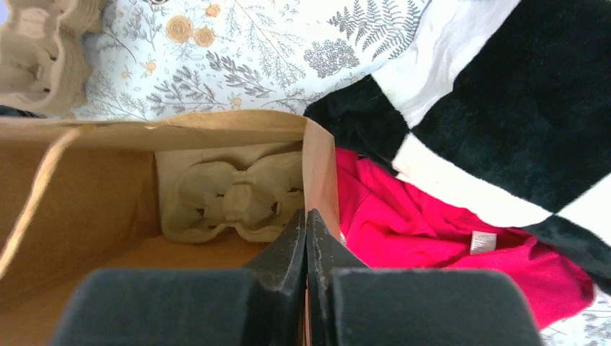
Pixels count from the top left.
Q1. How far into the scene is the surface at (138, 42), counting from the camera?
A. 24.9 cm B. 13.8 cm C. 44.8 cm D. 7.7 cm
A1. C

Q2. I wonder if the surface at (595, 265) is further away from the camera than the surface at (109, 319).
A. Yes B. No
A2. A

Q3. How far from the surface at (109, 319) is the surface at (138, 42)?
A. 156.9 cm B. 29.9 cm C. 90.3 cm D. 51.9 cm
A3. D

Q4. depth from camera for the surface at (416, 220)
A. 39.1 cm B. 136.0 cm C. 72.9 cm D. 253.6 cm
A4. A

